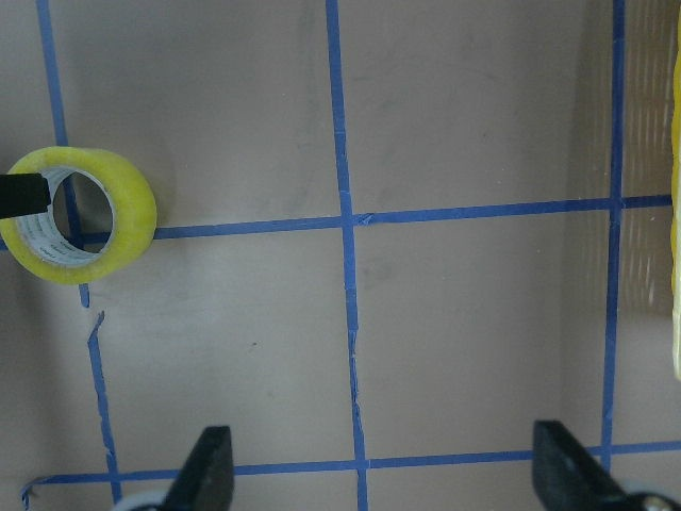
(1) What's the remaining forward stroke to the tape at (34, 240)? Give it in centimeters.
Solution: 25.2
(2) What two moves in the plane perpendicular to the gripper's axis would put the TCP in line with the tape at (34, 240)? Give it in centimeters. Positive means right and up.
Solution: -27.0, 4.6
